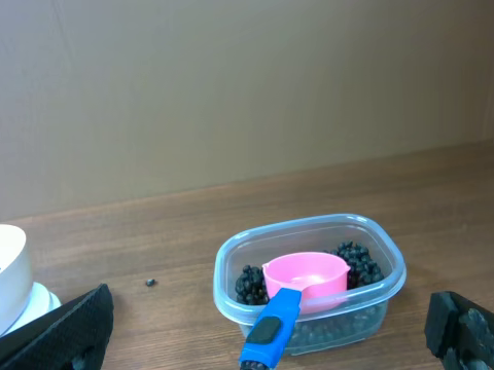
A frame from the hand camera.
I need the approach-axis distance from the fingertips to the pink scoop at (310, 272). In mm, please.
171mm or so.
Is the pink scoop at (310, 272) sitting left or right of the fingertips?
Pretty sure it's right.
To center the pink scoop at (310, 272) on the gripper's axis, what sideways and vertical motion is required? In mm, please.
Go 30mm to the right and 128mm down.
